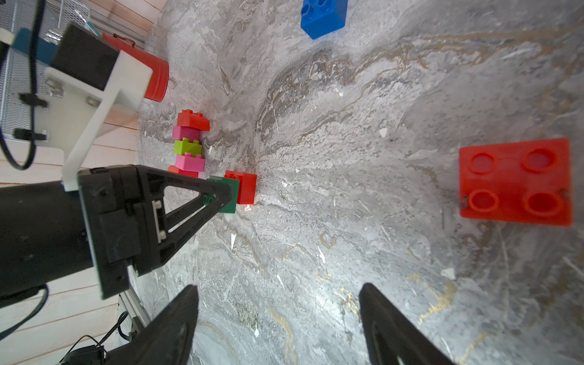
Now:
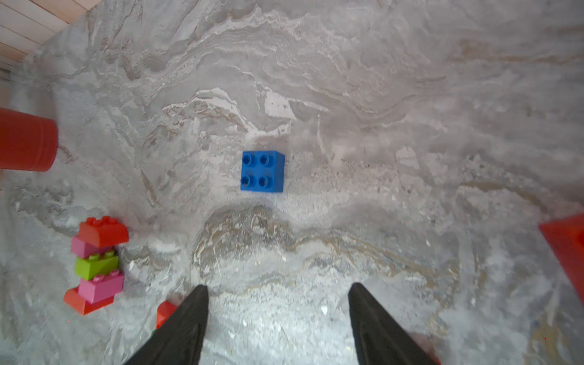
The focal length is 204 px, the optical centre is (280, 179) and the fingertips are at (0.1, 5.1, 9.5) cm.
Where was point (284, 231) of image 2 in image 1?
[343, 66]
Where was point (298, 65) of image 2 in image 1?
out of view
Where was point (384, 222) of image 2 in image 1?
[475, 1]
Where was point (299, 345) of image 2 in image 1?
[351, 177]
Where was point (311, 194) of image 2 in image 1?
[376, 12]
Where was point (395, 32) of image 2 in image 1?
out of view
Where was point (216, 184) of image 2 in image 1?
[280, 50]
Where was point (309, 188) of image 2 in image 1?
[375, 7]
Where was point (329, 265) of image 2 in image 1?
[393, 81]
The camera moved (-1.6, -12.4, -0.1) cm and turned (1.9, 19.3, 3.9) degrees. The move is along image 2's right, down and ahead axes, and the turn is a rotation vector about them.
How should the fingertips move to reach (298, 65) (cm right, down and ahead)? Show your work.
Match in image 1: out of view, so can't triangulate
Depth ≈ 18.1 cm
Right of the camera ≈ 1.6 cm
Down from the camera ≈ -9.4 cm
From the fingertips = (right, down, depth) - fingertips = (1.6, -9.4, 18.1) - (0.1, 5.1, 9.5) = (1.5, -14.5, 8.6) cm
Between the fingers? no
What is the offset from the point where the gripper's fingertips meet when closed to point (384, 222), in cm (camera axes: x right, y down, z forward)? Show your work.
Match in image 1: (475, 1)
Lens distortion: small
Corrected for the turn = (475, 1) rotated by (-1.9, -19.3, -3.9) degrees = (361, 38)
Parallax in y = 38 - 222 = -184 px
Pixels from centre = 38 - 179 = -141 px
Depth = (focal length * move down - pixels from centre * move ahead) / parallax = (204 * (-12.4) - (-141) * (-0.1)) / (-184) = (-2529.6 - 14.1) / (-184) = -2543.7 / (-184) = 13.8 cm
Right of the camera ≈ 7.1 cm
Down from the camera ≈ 2.7 cm
From the fingertips = (right, down, depth) - fingertips = (7.1, 2.7, 13.8) - (0.1, 5.1, 9.5) = (7.0, -2.4, 4.3) cm
Between the fingers? no
